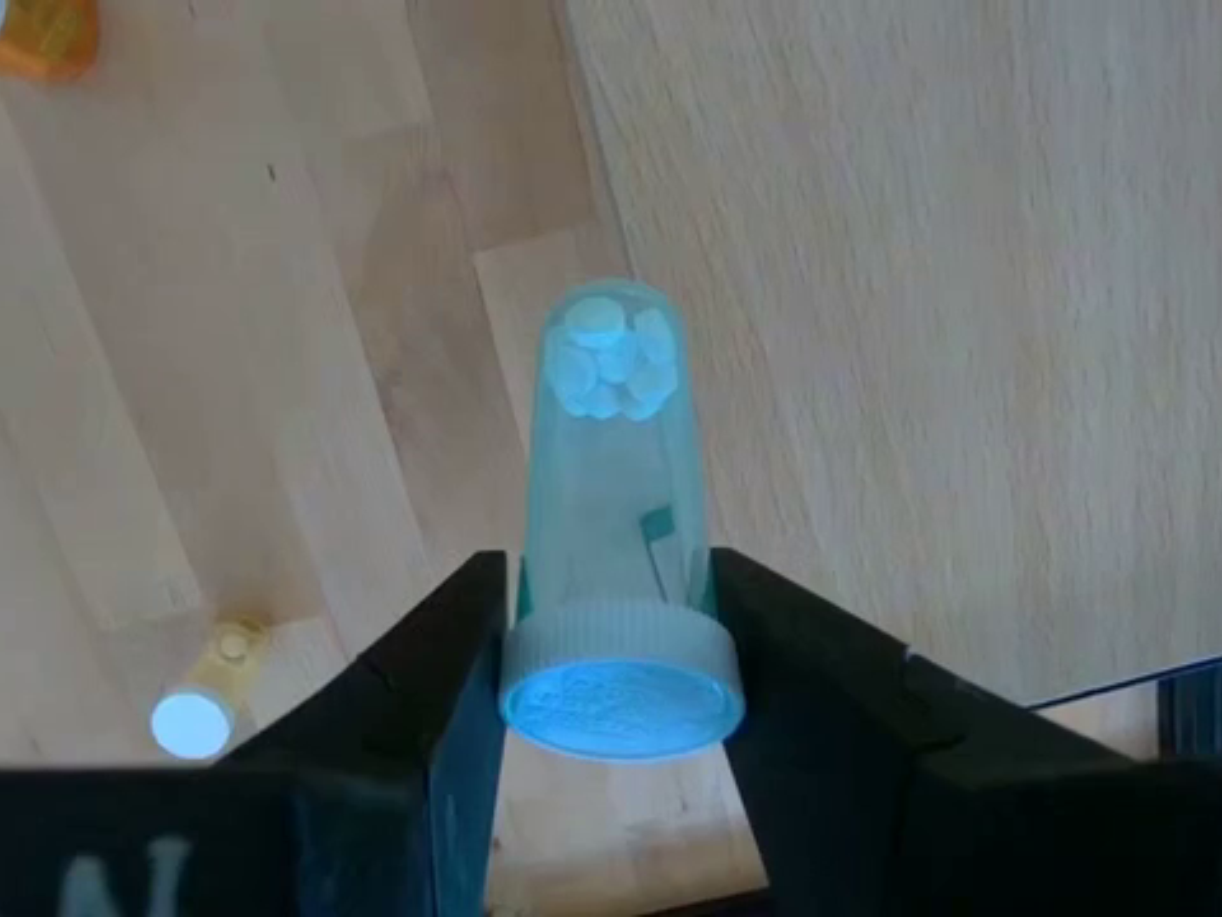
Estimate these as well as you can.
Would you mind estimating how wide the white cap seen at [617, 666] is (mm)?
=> 24 mm
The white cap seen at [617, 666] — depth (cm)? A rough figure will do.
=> 8 cm
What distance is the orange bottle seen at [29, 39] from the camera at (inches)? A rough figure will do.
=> 10 in
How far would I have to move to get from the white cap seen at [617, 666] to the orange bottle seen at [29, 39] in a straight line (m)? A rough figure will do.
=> 0.28 m
